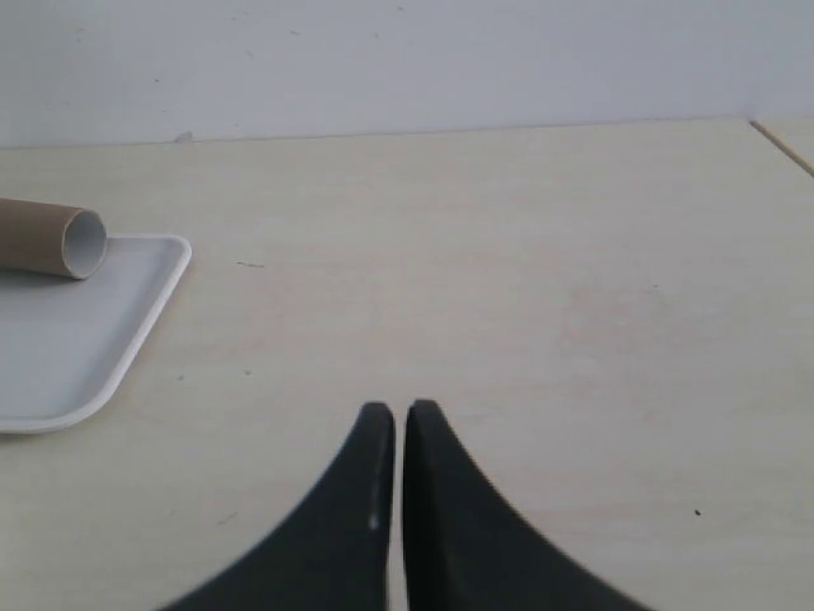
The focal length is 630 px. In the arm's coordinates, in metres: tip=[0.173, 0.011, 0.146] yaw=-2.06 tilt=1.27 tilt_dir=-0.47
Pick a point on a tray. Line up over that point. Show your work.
Tray: pixel (76, 336)
Going straight down, the gripper lands: below the image
Gap right in the image: about -0.224 m
Gap up in the image: about 0.231 m
Image right, in the arm's axes = (cos(yaw), sin(yaw)) = (cos(-2.06), sin(-2.06)) = (-0.470, -0.883)
Image up, in the arm's axes = (-sin(yaw), cos(yaw)) = (0.883, -0.470)
Move = gap right * image right + gap up * image up = -0.224 * (-0.470, -0.883) + 0.231 * (0.883, -0.470) = (0.309, 0.089) m
Target = tip + move = (0.173, 0.011) + (0.309, 0.089) = (0.482, 0.100) m
Length of the move = sqrt(0.309^2 + 0.089^2) = 0.322 m
Already lined up (within 0.02 m)? 0.322 >= 0.02, so no
